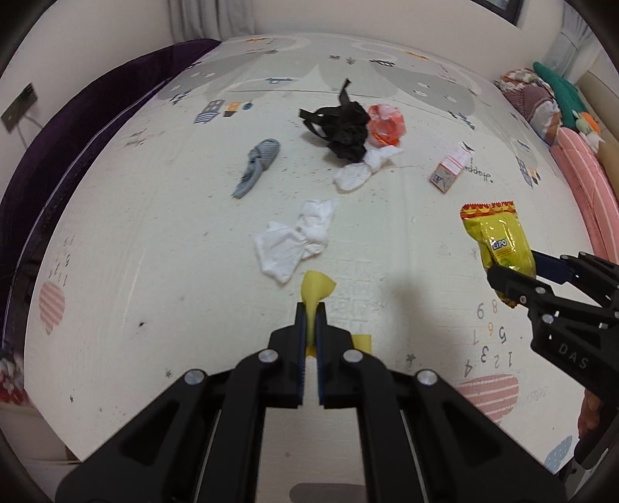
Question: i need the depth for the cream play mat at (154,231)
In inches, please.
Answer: 12.2

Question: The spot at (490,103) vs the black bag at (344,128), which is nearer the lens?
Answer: black bag at (344,128)

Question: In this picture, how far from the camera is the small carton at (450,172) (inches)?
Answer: 12.6

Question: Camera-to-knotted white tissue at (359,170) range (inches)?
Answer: 13.9

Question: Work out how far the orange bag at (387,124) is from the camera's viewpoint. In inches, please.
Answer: 14.1

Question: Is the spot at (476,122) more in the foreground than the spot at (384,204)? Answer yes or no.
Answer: no

